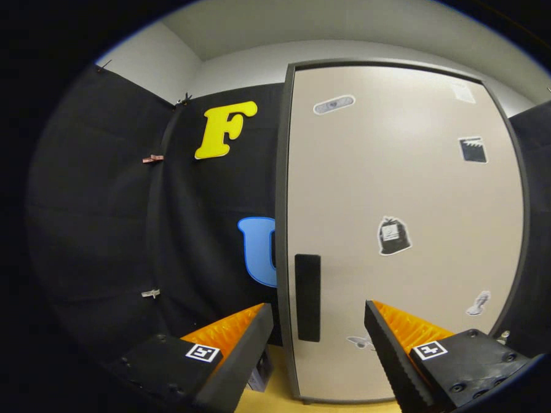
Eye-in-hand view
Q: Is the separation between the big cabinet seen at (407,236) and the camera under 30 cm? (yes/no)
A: yes
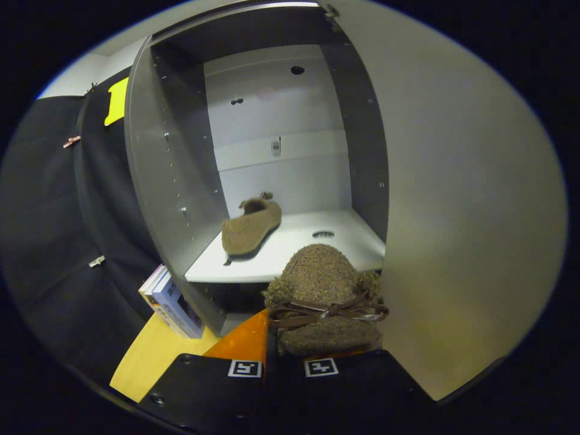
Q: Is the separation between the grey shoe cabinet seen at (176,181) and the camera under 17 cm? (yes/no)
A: no
